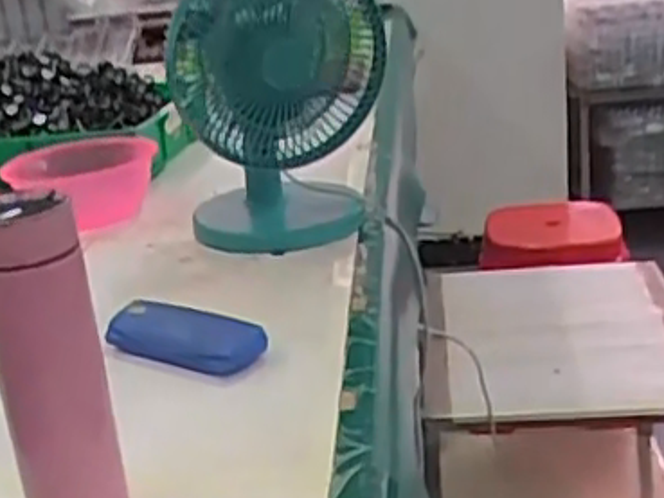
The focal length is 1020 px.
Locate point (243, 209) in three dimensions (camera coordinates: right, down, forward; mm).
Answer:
(-99, -44, 1140)

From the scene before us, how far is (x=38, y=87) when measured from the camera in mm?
1534

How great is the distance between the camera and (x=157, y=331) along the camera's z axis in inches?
34.10

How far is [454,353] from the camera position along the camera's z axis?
4.185 ft

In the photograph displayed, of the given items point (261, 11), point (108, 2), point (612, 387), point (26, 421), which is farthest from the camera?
point (108, 2)

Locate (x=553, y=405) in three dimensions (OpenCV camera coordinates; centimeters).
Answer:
(28.8, 20.4, 134.3)

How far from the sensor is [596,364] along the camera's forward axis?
1.417 metres

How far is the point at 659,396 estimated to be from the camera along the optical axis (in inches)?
53.16

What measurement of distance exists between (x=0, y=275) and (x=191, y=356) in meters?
0.294

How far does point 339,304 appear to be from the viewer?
3.455ft

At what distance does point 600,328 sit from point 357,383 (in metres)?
0.806

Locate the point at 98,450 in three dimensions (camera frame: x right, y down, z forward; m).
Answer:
(-0.146, 0.126, 0.630)

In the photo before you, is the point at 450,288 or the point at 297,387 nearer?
the point at 297,387

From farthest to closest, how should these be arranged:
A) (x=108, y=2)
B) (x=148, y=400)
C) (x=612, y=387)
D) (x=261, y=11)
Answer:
(x=108, y=2), (x=612, y=387), (x=261, y=11), (x=148, y=400)

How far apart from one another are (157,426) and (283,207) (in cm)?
45.5

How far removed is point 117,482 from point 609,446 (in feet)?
4.525

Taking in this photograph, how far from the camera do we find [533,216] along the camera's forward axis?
210.8 centimetres

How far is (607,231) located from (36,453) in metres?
1.656

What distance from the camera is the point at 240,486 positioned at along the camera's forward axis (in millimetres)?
663

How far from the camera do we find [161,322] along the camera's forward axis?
2.861 ft

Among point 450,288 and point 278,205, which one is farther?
point 450,288

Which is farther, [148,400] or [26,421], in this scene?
[148,400]

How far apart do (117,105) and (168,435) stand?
884mm
